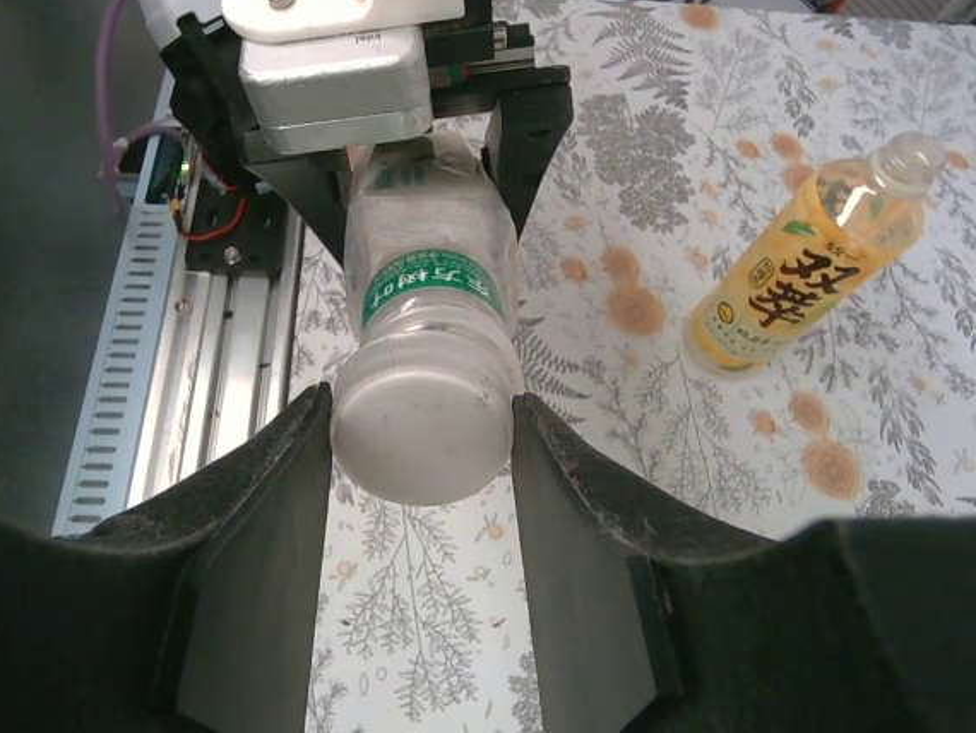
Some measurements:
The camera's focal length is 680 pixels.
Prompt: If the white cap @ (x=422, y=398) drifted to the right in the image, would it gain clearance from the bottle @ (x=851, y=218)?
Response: no

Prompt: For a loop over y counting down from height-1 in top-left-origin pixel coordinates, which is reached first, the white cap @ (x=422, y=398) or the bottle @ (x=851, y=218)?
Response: the white cap

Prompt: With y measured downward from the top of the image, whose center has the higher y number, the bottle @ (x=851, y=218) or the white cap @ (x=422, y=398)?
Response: the white cap

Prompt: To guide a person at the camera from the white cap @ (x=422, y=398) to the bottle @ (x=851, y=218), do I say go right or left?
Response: right

